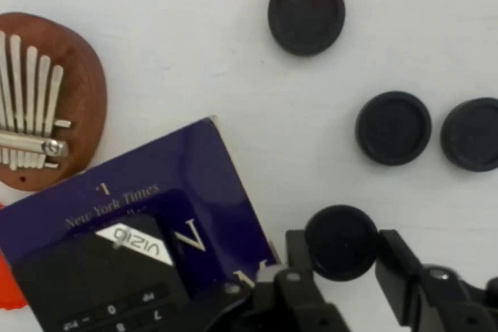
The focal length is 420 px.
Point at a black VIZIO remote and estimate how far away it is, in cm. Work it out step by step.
Location: (102, 286)
Endpoints: (44, 331), (176, 259)
Size in pixels = √((176 - 44)² + (331 - 259)²) = 150 px
Physical size ≈ 5.4 cm
Depth = focal length · physical size / size in pixels = 420 · 5.4 / 150 = 15.1 cm
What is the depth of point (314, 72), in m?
0.176
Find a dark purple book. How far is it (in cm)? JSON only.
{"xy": [170, 180], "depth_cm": 15.9}
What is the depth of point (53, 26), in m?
0.159
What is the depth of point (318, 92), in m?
0.178
